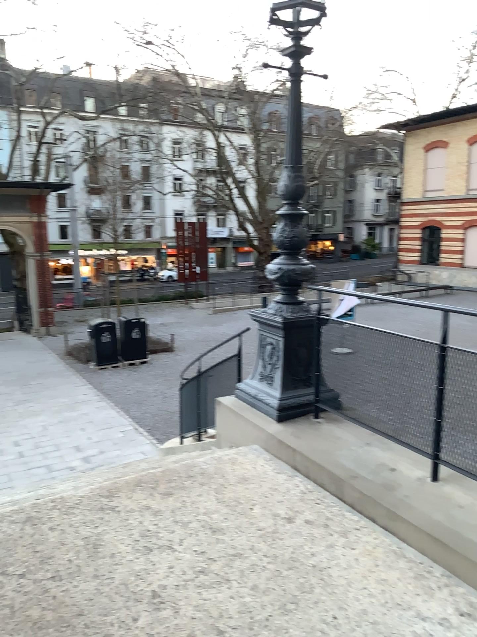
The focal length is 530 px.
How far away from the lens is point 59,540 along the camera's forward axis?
2734mm

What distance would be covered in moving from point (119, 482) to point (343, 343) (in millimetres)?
1730

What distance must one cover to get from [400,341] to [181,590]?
5.97 ft

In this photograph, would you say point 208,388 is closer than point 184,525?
No

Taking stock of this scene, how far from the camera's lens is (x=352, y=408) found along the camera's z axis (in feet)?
11.9

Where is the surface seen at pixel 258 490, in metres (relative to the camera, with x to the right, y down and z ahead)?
(0.13, 1.10, 3.24)

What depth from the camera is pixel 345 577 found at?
2414 millimetres

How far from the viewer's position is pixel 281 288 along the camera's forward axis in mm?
4070

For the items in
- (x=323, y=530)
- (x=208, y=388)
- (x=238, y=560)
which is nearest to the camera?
(x=238, y=560)

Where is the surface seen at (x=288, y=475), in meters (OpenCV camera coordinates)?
(0.33, 1.06, 3.42)

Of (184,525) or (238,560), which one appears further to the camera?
(184,525)

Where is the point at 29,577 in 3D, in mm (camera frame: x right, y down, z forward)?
(-963, 1231, 2449)

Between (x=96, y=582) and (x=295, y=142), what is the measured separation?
3.04 m

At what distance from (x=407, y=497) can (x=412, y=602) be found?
2.15 feet

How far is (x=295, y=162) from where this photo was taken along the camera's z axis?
3852 mm

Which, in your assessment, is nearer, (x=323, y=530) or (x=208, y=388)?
(x=323, y=530)

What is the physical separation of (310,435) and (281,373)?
1.84ft

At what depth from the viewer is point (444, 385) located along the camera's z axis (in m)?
2.91

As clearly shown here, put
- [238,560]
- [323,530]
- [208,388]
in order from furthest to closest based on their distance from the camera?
[208,388] → [323,530] → [238,560]

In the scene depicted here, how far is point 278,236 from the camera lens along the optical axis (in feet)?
13.2

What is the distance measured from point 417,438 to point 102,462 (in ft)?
6.82

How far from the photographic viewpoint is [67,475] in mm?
3396

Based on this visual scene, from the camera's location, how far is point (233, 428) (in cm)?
416
